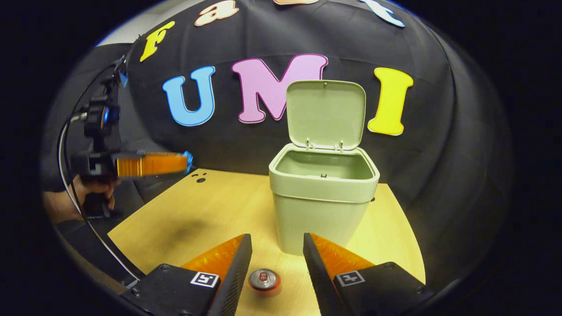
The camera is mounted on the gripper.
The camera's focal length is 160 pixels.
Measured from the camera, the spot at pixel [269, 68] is 0.490 meters away.
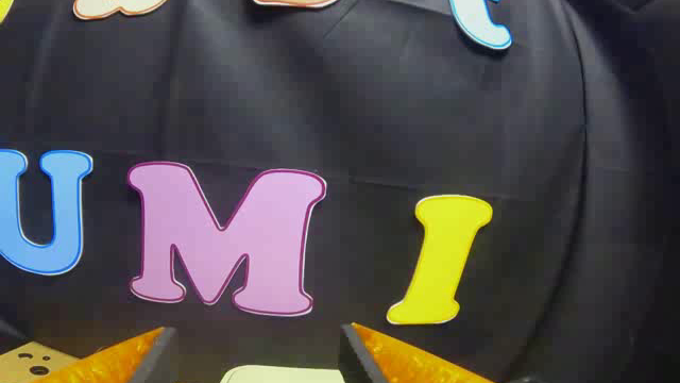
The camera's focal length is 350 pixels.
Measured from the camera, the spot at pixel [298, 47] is 0.547 meters away.
